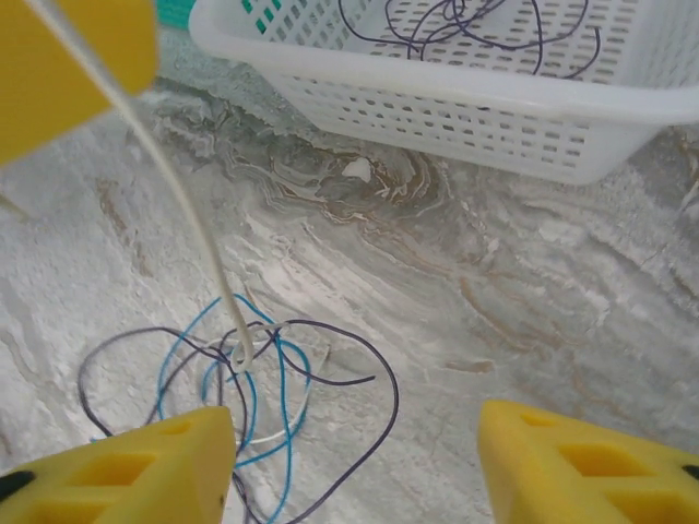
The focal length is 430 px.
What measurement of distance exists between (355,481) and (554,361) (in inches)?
4.55

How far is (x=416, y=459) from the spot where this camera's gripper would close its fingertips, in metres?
0.13

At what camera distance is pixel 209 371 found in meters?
0.26

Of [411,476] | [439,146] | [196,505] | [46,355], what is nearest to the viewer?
[196,505]

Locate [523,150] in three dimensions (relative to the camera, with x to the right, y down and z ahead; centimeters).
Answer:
(8.9, -5.8, 21.8)

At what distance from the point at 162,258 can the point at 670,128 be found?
13.20 inches

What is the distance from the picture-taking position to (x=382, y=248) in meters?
0.26

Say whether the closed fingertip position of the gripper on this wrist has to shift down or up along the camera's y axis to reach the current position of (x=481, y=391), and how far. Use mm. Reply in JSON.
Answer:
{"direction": "down", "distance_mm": 29}

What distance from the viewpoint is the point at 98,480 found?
70mm

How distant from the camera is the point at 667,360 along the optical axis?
19.9 cm

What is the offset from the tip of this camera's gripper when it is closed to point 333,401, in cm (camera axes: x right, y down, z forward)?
(-1.0, 4.0, 13.7)

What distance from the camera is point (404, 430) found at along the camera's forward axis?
0.706 feet

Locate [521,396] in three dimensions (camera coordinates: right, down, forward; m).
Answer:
(0.084, 0.066, 0.209)

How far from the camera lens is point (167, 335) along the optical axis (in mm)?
274

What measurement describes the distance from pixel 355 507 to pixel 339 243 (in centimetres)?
14.6

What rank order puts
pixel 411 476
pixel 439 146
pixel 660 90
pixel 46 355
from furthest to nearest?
1. pixel 46 355
2. pixel 439 146
3. pixel 411 476
4. pixel 660 90

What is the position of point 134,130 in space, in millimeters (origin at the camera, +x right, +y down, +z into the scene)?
(-190, -116, 372)

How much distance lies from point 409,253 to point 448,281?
29 millimetres

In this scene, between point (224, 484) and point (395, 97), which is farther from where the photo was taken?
point (395, 97)

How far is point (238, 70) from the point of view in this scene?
37.0 centimetres

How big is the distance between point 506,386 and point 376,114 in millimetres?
163

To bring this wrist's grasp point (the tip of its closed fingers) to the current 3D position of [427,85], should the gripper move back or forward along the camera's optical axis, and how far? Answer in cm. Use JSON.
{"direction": "forward", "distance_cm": 7.6}

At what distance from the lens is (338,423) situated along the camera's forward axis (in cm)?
22.5

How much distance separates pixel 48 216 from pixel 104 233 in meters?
0.07

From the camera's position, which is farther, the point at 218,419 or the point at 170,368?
the point at 170,368

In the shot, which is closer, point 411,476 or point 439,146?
point 411,476

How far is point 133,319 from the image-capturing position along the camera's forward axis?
28.6cm
